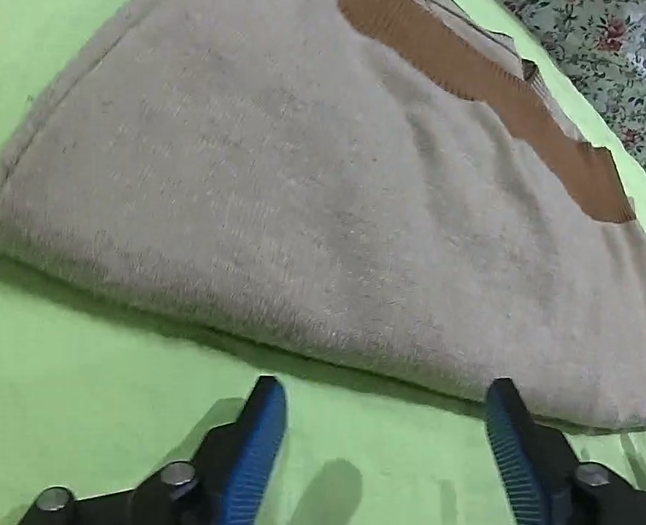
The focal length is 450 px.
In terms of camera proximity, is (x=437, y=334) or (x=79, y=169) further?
(x=437, y=334)

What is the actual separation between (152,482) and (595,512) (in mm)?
84

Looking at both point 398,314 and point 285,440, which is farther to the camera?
point 398,314

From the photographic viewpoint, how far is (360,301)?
0.16 m

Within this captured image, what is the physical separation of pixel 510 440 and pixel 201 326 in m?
0.09

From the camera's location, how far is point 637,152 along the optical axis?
1.893 ft

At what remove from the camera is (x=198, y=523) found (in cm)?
7.1

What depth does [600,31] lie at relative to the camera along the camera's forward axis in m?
0.43

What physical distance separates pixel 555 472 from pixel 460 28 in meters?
0.35

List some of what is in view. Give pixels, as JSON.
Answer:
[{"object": "beige knit sweater", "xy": [306, 188]}]

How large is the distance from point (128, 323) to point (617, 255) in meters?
0.37

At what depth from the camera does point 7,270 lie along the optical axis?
0.11 metres

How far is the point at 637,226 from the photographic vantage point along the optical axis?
0.37m

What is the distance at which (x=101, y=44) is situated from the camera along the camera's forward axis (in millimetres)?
131

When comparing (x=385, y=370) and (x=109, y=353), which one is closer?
(x=109, y=353)

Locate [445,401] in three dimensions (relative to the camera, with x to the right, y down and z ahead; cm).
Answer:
(5.1, 6.0, 18.1)

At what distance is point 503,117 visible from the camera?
0.929 ft

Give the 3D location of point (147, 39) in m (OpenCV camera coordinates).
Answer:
(-0.067, -0.081, 0.142)
